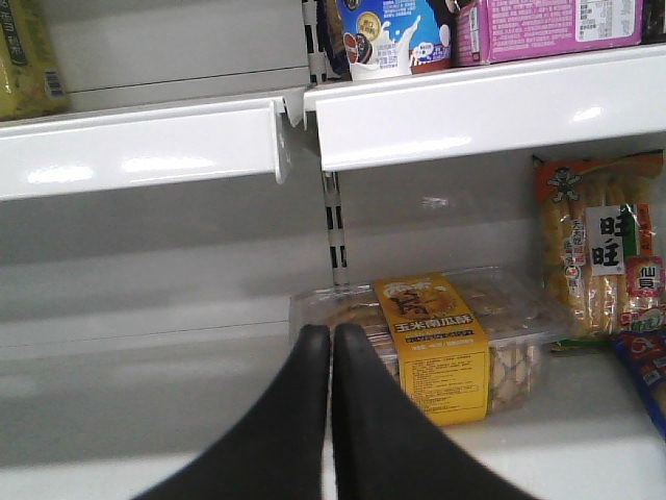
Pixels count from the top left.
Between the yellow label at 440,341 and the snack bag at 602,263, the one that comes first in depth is the yellow label.
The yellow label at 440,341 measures 0.071 meters across.
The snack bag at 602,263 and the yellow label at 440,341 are 0.216 meters apart.
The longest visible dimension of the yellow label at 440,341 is 0.144 meters.
